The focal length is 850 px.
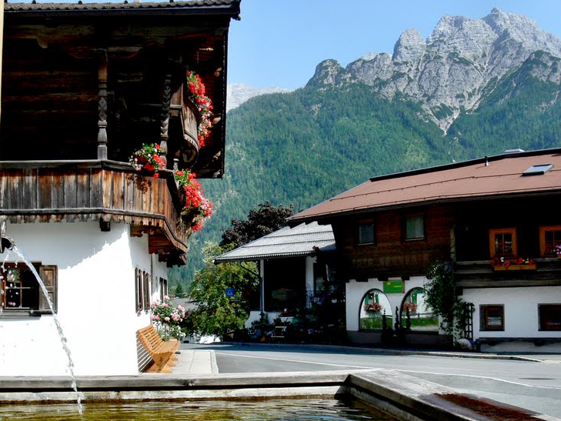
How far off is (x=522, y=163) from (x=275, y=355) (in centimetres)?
1426

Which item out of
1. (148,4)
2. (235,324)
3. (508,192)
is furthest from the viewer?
(235,324)

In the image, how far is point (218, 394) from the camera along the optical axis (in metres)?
8.83

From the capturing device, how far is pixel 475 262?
1242 inches

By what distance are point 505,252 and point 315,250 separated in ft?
35.0

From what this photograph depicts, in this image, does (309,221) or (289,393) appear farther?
(309,221)

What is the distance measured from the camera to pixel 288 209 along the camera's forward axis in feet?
227

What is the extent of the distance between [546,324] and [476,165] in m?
9.11

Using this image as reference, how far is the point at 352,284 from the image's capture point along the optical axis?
36.6 m

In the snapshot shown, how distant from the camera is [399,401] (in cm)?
765

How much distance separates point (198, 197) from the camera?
69.8ft

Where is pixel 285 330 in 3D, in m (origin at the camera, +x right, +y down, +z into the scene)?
(0.26, 5.71, 40.46)

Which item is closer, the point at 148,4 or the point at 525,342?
the point at 148,4

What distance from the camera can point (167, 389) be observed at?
343 inches

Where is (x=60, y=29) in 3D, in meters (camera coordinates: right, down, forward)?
(-4.11, -3.38, 16.01)

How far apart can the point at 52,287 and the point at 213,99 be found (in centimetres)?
1002

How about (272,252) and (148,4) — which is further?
(272,252)

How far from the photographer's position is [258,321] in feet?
143

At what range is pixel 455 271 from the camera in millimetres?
31883

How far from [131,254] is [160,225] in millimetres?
883

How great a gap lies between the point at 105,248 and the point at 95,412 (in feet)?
27.4

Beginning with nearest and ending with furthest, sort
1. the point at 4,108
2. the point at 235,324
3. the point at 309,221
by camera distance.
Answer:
the point at 4,108, the point at 309,221, the point at 235,324

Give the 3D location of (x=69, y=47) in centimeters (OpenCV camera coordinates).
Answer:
(-399, -309, 1623)
